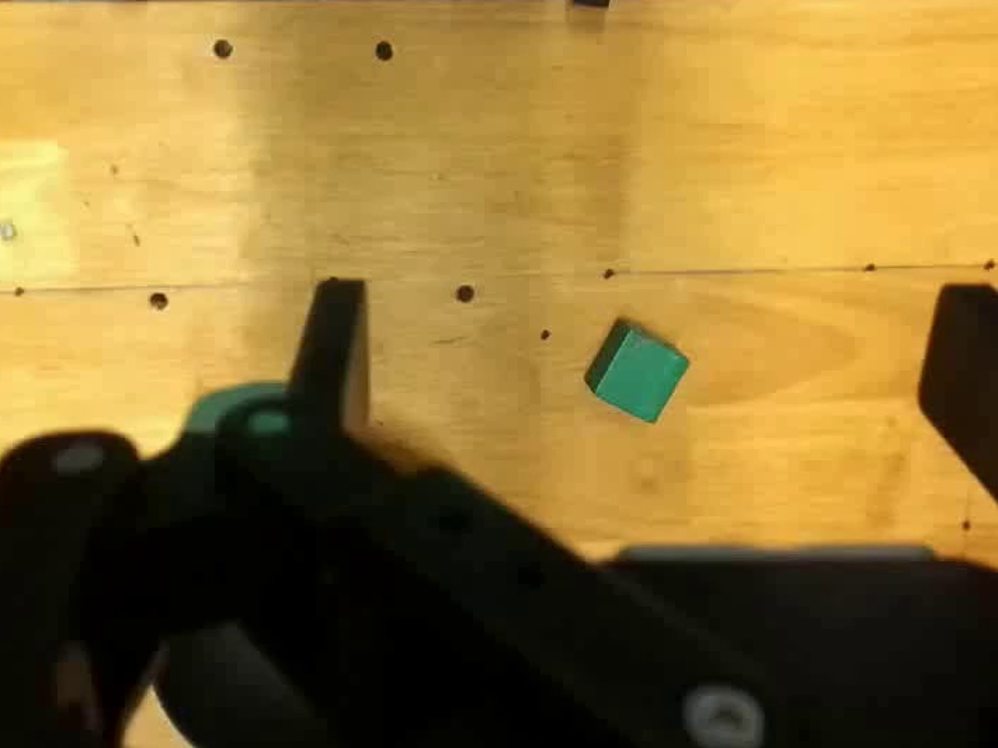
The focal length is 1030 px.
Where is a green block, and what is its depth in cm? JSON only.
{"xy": [639, 365], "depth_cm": 56.5}
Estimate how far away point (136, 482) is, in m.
0.10
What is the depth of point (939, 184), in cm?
57.7
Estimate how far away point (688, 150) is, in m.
0.56
